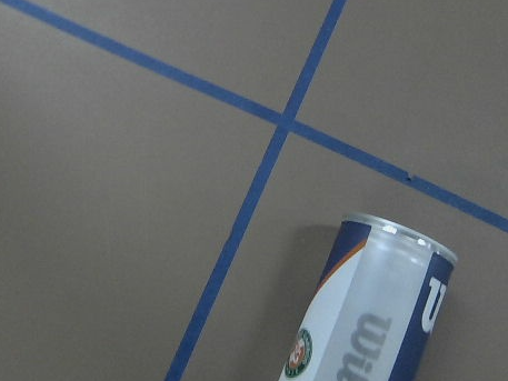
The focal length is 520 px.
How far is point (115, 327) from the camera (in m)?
0.358
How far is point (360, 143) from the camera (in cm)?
39.7
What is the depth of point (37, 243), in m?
0.365
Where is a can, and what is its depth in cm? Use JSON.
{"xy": [351, 364], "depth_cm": 30.3}
